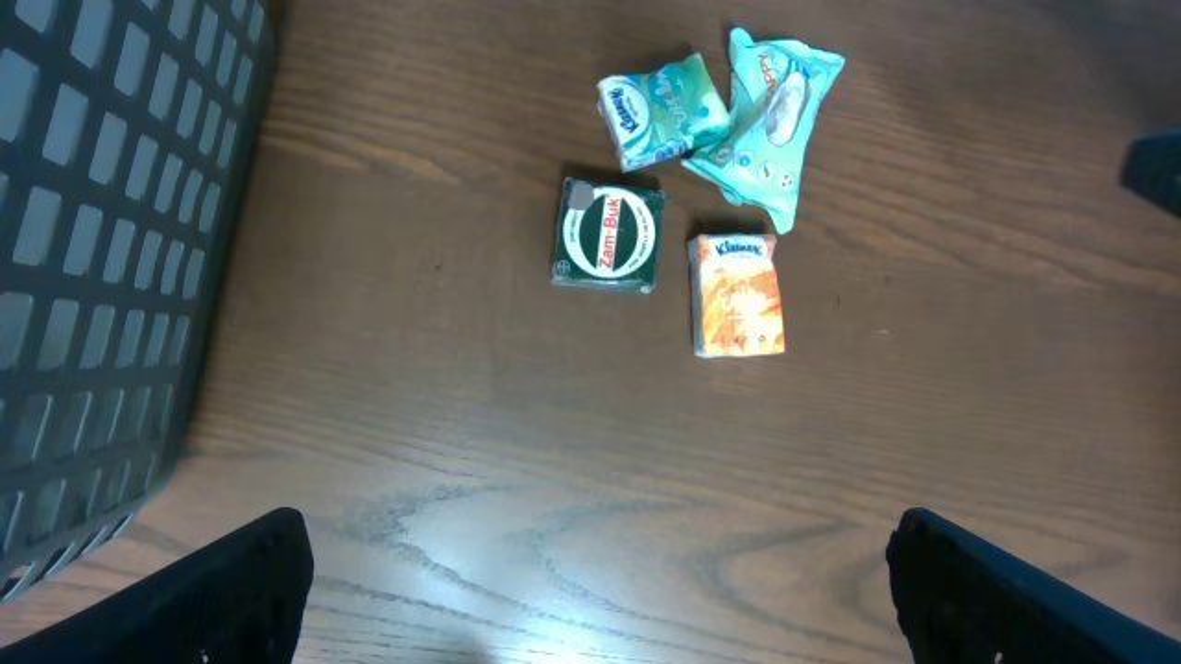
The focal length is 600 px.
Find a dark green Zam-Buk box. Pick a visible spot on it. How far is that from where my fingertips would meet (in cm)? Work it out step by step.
Where the fingertips would meet: at (589, 545), depth ≈ 9.5 cm
Dark green Zam-Buk box: at (613, 213), depth ≈ 36.1 cm
Forward = object depth − fingertip depth = 36.1 − 9.5 = 26.6 cm
Right of the fingertips ≈ 1.2 cm
Down from the fingertips ≈ -10.6 cm
Straight-line distance = √(forward² + right² + down²) = √(26.6² + 1.2² + (-10.6)²) = 28.7 cm
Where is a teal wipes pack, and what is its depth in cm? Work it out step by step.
Pixel: (785, 72)
Opposite edges: (735, 203), (791, 41)
Size in the image = √((791 − 735)² + (203 − 41)²) = 171 px
Actual size ≈ 11.0 cm
Distance = focal length × actual size / size in the image = 600 × 11.0 / 171 = 38.6 cm
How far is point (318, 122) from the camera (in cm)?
37.3
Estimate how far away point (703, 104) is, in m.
0.359
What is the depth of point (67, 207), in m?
0.213
